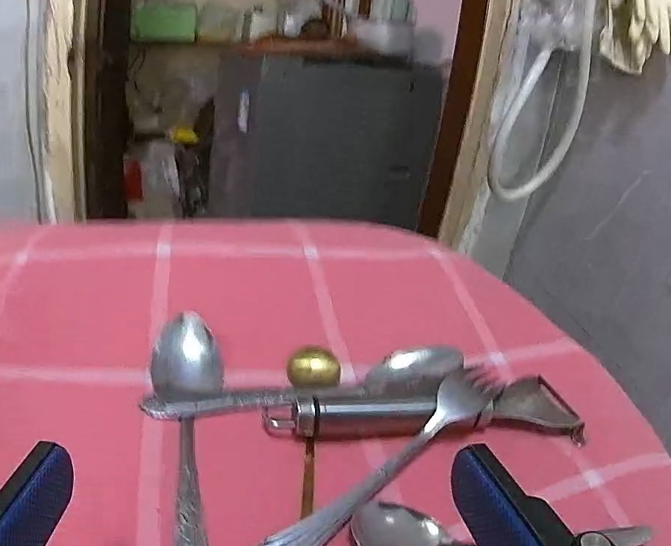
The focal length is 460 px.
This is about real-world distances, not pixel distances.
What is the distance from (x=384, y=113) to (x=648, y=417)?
34.64 inches

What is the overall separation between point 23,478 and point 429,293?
0.277 metres

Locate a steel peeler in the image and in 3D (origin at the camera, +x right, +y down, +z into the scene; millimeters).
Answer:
(420, 415), at (42, 66, 209)

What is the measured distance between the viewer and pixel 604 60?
1.917 feet

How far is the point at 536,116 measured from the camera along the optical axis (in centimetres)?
74.2

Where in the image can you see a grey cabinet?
[331, 131]

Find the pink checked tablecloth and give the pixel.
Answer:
(92,317)

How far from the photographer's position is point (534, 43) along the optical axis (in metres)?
0.608

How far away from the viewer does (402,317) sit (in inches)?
11.48

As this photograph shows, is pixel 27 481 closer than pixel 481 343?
Yes

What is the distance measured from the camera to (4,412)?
17.0 cm

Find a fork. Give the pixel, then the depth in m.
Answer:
(383,482), 0.187 m

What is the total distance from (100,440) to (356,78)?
101.8 cm

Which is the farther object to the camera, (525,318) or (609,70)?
(609,70)

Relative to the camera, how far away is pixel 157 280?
27.1cm

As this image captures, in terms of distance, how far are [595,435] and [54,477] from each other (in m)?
0.257

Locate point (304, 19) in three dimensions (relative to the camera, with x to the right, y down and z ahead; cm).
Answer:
(-8.8, -101.5, 163.4)

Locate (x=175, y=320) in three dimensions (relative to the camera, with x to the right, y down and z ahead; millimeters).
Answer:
(-84, 24, 231)

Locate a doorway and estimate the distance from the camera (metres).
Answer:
(271,19), 1.648 metres

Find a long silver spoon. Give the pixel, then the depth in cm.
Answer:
[189,467], 17.6 cm

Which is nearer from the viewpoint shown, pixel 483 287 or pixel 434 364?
pixel 434 364

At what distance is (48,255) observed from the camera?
0.272 metres

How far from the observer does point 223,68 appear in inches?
49.26
